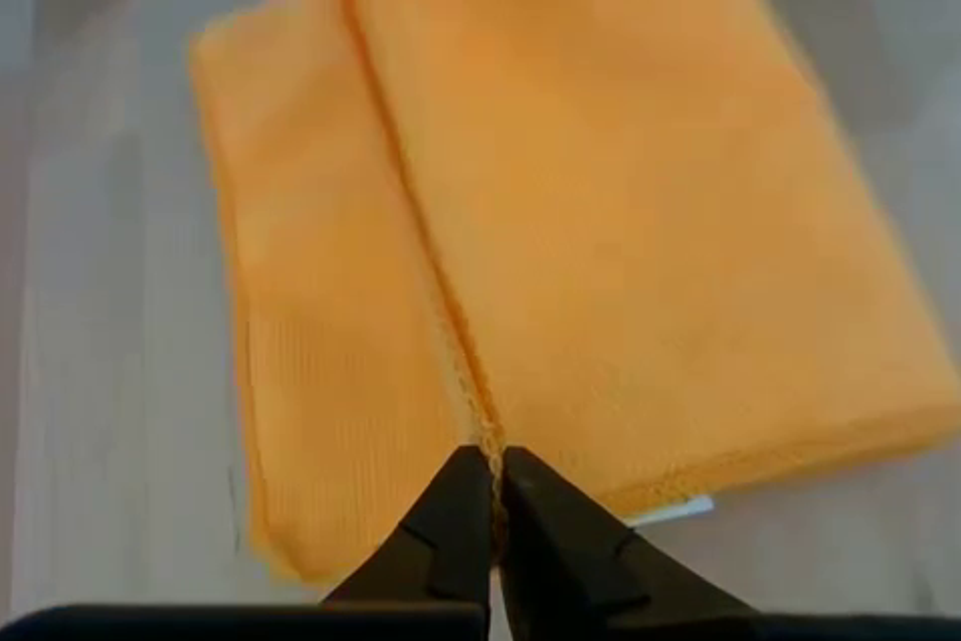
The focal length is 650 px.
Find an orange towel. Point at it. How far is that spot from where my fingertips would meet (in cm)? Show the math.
Where the fingertips would meet: at (496, 481), depth ≈ 11.0 cm
Orange towel: at (565, 264), depth ≈ 16.8 cm
Ahead = object depth - fingertip depth = 16.8 - 11.0 = 5.8 cm
Right of the fingertips ≈ 2.3 cm
Down from the fingertips ≈ -4.6 cm
Distance = sqrt(ahead^2 + right^2 + down^2) = sqrt(5.8^2 + 2.3^2 + (-4.6)^2) = 7.8 cm
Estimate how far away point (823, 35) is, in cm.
19.0
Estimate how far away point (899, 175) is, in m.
0.174
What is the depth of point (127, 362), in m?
0.207
